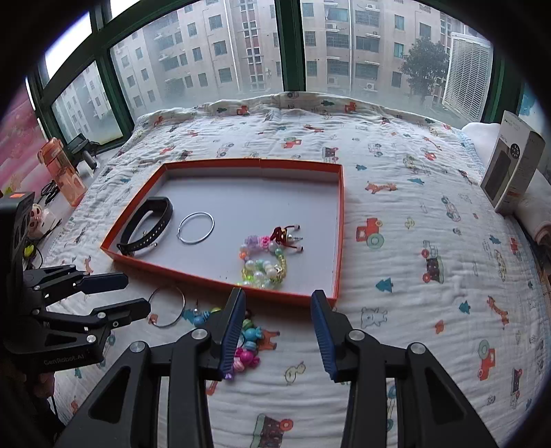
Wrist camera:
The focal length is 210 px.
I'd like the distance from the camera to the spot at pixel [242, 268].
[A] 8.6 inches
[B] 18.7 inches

[A]

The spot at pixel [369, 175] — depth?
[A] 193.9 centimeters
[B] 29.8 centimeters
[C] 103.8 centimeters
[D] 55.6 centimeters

[B]

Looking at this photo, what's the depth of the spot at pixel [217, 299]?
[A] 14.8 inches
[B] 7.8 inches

[B]

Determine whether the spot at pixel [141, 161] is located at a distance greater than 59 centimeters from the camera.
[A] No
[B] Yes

[A]

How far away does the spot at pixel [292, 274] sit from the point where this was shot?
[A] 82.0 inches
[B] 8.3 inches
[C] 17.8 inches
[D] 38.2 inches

[B]

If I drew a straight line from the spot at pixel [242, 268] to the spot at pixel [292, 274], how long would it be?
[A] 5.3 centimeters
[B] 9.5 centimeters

[A]

